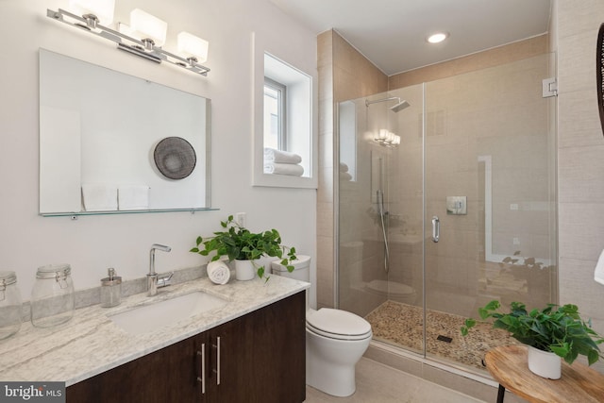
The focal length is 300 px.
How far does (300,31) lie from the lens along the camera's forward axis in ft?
7.66

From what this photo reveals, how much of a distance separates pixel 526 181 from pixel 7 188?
275 centimetres

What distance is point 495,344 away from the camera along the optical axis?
2.16 m

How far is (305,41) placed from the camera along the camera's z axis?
238 centimetres

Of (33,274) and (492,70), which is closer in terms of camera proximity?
(33,274)

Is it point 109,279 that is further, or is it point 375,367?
point 375,367

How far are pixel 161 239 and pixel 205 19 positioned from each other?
1.25 metres

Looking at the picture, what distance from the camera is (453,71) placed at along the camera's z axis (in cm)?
299

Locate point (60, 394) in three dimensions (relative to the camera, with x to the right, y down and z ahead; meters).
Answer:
(-0.63, 0.50, 0.77)

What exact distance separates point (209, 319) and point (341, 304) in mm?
1593

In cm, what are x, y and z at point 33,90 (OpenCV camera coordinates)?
(-102, -42, 113)

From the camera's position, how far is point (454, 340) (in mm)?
2273

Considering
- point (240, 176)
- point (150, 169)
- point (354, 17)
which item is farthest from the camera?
point (354, 17)

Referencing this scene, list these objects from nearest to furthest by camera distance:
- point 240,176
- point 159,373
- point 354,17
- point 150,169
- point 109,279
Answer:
point 159,373, point 109,279, point 150,169, point 240,176, point 354,17

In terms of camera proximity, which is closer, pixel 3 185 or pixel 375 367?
pixel 3 185

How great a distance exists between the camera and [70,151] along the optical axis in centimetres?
121

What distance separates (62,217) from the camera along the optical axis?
1195 mm

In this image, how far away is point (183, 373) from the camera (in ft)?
3.42

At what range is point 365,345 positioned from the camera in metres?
1.75

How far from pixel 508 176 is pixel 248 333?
6.64 ft

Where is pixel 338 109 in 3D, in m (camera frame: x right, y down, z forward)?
(0.30, -0.77, 2.48)

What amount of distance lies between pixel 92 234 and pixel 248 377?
91 cm

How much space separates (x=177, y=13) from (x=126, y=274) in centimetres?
134
